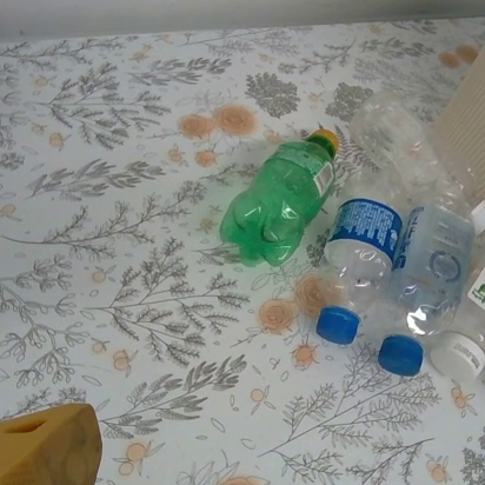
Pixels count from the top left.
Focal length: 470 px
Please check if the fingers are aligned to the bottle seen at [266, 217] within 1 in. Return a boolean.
False

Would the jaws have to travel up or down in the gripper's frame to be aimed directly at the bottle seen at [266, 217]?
Down

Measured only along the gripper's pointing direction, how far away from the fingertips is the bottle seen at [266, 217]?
9.7 in

